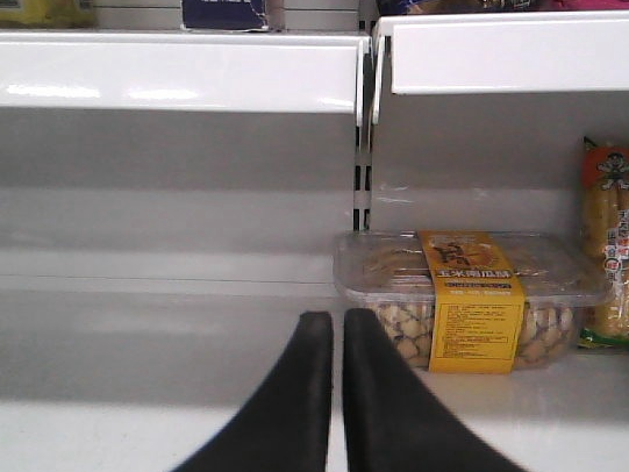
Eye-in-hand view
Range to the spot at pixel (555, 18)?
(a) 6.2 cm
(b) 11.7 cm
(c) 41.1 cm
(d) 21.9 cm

(d) 21.9 cm

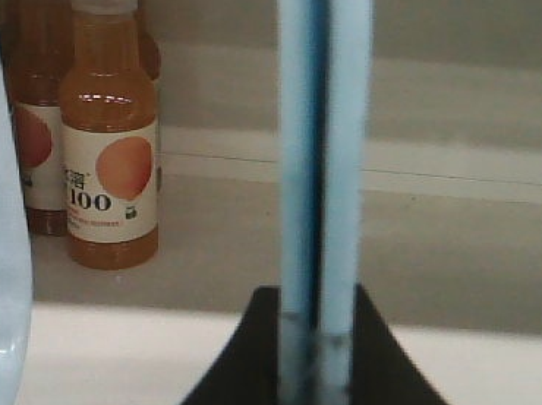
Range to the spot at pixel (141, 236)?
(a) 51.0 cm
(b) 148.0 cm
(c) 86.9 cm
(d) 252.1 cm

(a) 51.0 cm

